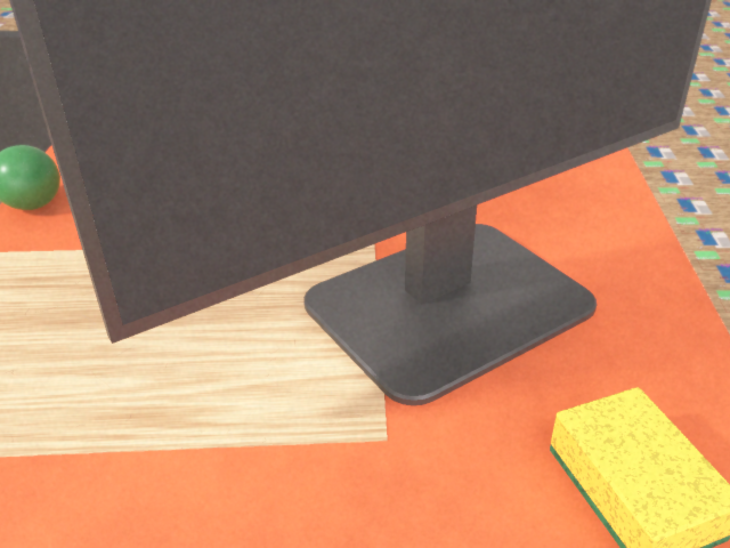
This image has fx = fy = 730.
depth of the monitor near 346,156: 49.3cm.
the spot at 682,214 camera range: 239.0cm.
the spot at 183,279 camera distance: 46.8cm.
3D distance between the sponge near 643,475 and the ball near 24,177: 63.3cm.
